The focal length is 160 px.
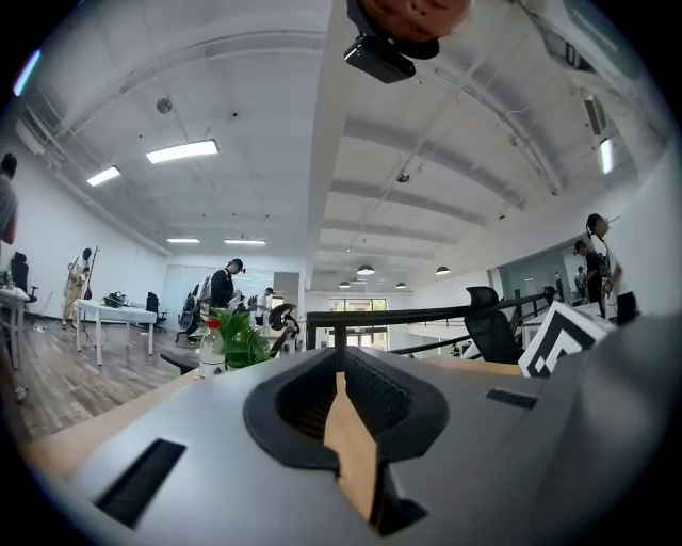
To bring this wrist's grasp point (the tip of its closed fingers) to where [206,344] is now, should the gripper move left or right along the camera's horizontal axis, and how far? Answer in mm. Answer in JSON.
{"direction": "left", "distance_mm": 343}

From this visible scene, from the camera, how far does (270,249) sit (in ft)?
18.022

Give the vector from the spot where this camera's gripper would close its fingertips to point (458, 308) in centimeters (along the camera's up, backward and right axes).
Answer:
(-20.9, -85.1, 80.9)

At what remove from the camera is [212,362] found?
0.298 metres

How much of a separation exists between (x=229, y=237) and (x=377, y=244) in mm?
5445

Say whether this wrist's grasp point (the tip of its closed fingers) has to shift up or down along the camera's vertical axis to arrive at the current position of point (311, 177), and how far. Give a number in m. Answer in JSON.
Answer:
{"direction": "up", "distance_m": 0.896}

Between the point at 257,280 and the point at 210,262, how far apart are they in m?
1.770

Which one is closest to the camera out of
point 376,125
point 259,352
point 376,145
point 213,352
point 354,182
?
point 213,352

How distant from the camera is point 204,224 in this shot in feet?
14.358

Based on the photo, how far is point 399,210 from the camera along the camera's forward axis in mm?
4283

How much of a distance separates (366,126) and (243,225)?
4.602 metres

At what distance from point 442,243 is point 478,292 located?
574.8cm

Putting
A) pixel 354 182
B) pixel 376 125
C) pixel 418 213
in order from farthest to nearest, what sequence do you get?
pixel 418 213, pixel 354 182, pixel 376 125

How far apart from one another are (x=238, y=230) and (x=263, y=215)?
57.20 inches

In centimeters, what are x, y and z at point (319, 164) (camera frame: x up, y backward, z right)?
(87.9, -118.4, -18.1)

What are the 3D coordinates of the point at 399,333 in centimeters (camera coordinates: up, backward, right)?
(-259.2, -624.8, 241.0)

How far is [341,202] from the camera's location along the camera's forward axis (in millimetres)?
4020

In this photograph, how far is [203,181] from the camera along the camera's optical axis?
2.758 metres

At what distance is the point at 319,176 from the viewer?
1.315m

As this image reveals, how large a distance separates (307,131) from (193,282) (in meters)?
5.558

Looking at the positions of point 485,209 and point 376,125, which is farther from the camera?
point 485,209

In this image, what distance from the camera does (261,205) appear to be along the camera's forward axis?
3.934m

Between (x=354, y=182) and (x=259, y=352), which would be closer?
(x=259, y=352)

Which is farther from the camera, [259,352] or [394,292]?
[394,292]

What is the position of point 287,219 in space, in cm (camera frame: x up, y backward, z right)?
(158.9, -465.6, -164.6)

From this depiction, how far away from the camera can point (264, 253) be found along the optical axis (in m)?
5.418

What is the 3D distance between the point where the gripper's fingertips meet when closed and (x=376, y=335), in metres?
7.111
